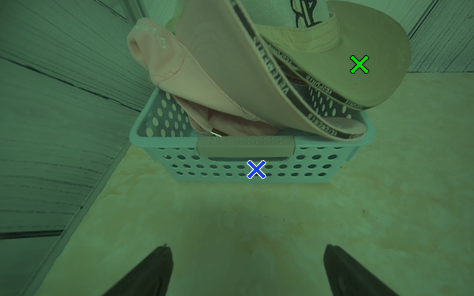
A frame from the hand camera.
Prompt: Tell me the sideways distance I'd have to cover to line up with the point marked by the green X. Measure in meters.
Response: 0.116 metres right.

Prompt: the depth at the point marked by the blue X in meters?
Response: Roughly 0.173 metres.

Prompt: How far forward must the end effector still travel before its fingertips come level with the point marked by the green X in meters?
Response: Roughly 0.124 metres.

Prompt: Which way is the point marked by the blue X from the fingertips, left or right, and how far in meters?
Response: 0.015 metres right.

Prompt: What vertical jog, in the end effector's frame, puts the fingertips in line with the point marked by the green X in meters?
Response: 0.091 metres up.

